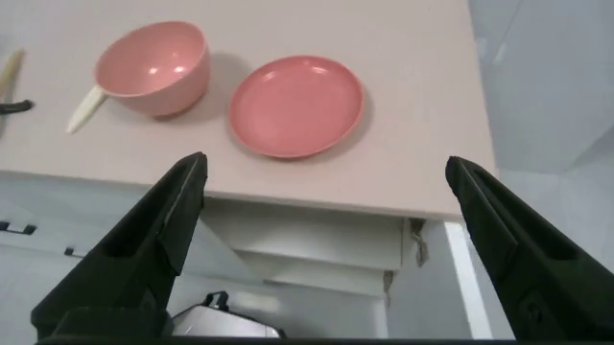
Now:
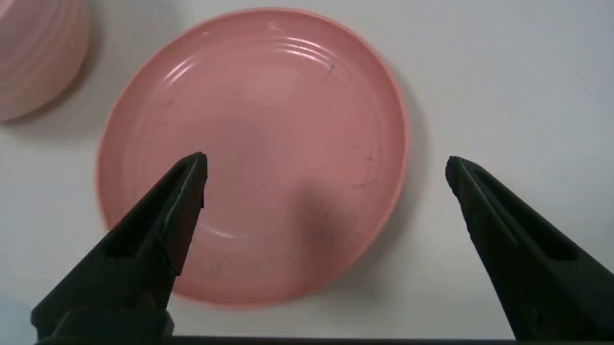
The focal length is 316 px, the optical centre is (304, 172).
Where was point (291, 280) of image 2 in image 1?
[321, 149]
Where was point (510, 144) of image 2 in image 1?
[407, 88]
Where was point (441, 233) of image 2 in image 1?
[384, 124]
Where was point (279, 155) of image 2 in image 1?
[305, 107]
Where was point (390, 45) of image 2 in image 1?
[348, 58]
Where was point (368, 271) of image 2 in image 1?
[355, 142]
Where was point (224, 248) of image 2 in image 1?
[287, 145]
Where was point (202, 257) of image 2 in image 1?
[277, 150]
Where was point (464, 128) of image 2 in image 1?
[387, 86]
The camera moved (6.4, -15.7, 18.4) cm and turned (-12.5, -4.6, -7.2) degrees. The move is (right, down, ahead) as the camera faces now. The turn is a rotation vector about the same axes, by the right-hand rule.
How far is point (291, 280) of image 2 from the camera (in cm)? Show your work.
Same point in image 1: (321, 149)
Lens distortion: small
Corrected for the turn = (321, 149) rotated by (12.5, 4.6, 7.2) degrees = (355, 81)
Shift in y = 81 - 280 = -199 px
Pixels from centre = 81 - 172 = -91 px
Depth = (focal length · move down - pixels from centre · move ahead) / shift = (316 · (-15.7) - (-91) · 18.4) / (-199) = (-4961.2 - (-1674.4)) / (-199) = -3286.8 / (-199) = 16.5 cm
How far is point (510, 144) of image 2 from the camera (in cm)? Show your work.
Same point in image 1: (407, 88)
Lens distortion: small
Corrected for the turn = (407, 88) rotated by (12.5, 4.6, 7.2) degrees = (462, 22)
Shift in y = 22 - 144 = -122 px
Pixels from centre = 22 - 172 = -150 px
Depth = (focal length · move down - pixels from centre · move ahead) / shift = (316 · (-15.7) - (-150) · 18.4) / (-122) = (-4961.2 - (-2760)) / (-122) = -2201.2 / (-122) = 18.0 cm
